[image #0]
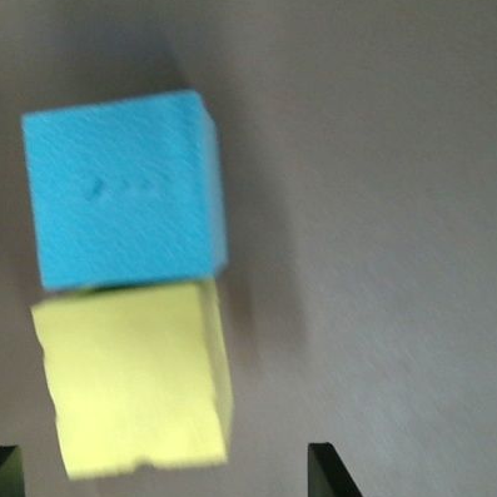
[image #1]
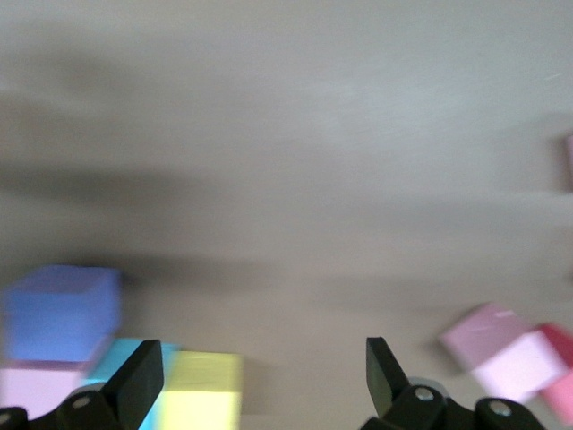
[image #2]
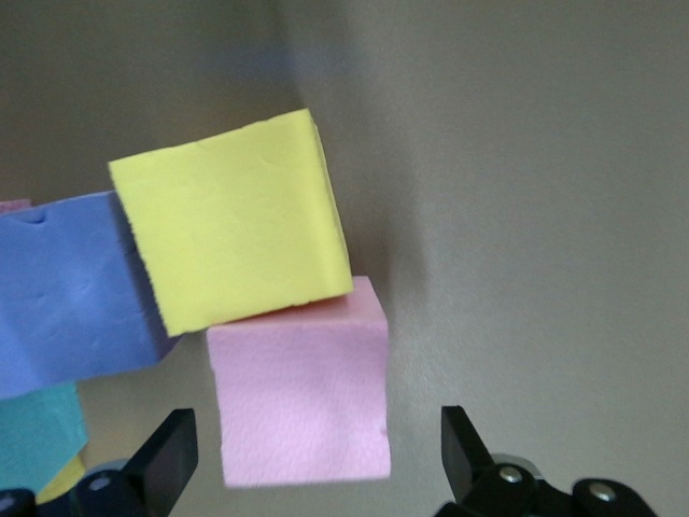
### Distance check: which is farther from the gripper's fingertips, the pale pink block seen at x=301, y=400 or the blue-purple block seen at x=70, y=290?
blue-purple block

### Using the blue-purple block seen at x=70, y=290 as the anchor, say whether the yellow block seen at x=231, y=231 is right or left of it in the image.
right

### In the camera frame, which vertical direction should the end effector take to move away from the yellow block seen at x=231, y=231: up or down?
down

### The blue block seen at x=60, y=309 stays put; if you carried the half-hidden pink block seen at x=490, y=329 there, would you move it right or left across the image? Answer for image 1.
left

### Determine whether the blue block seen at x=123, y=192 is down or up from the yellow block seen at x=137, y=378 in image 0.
up

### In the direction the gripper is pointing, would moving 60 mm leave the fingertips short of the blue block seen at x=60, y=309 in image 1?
Yes

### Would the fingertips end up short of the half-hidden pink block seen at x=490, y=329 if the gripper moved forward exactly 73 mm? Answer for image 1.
Yes

